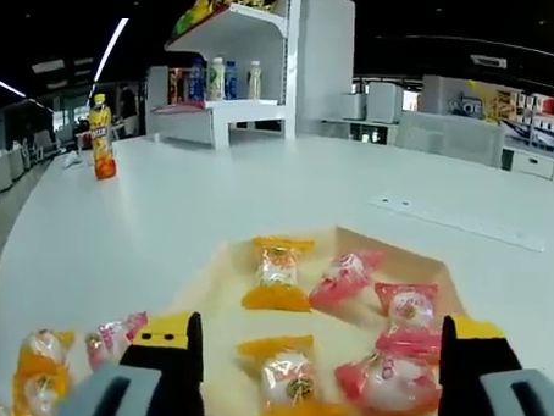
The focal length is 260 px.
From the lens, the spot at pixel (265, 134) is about 120.8cm away.
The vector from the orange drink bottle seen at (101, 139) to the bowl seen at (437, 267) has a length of 72.0cm.
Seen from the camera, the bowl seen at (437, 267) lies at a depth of 17.3cm.
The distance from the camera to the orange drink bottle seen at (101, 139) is 53.4cm.
